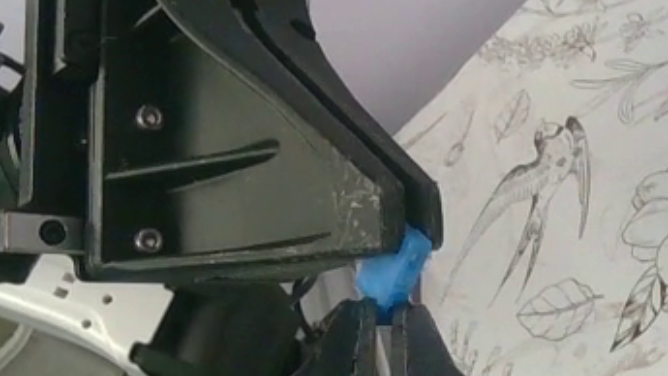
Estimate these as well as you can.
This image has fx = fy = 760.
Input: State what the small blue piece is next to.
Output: The tip of the black gripper jaw
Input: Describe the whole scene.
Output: A large black gripper jaw with two visible screws comes in from the left, and a pair of dark, narrow tips rises from the bottom edge. A small blue piece sits where they meet. Behind them is a pale surface printed with sketch-like drawings of a bird, leaves and flowers, next to a plain greyish area.
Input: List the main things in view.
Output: A black gripper jaw with screws, a pair of dark narrow tips, a small blue piece, a white part at the lower left and a pale surface with bird and plant drawings.
